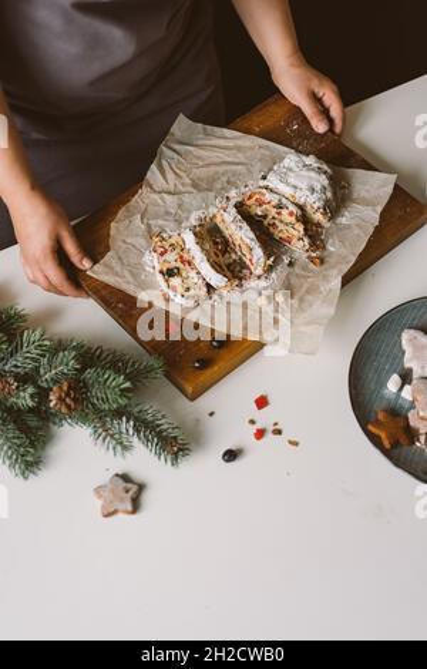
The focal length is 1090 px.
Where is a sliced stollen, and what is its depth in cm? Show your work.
Location: (278, 218)
Edges: (244, 192), (318, 251)
Apparent size = √((318 − 244)² + (251 − 192)²) = 95 px
Real size ≈ 13.9 cm
Distance = focal length × real size ÷ apparent size = 1090 × 13.9 ÷ 95 = 159.5 cm
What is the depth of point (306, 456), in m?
1.463
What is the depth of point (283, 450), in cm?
147.2
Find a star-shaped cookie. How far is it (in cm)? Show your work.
Location: (117, 497)
Edges: (101, 501), (140, 490)
Apparent size = √((140 − 101)² + (501 − 490)²) = 41 px
Real size ≈ 5.3 cm
Distance = focal length × real size ÷ apparent size = 1090 × 5.3 ÷ 41 = 140.9 cm
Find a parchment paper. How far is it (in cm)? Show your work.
Location: (215, 175)
Edges: (135, 195), (363, 246)
Apparent size = √((363 − 135)² + (246 − 195)²) = 234 px
Real size ≈ 36.0 cm
Distance = focal length × real size ÷ apparent size = 1090 × 36.0 ÷ 234 = 167.7 cm
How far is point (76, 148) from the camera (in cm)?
181.5
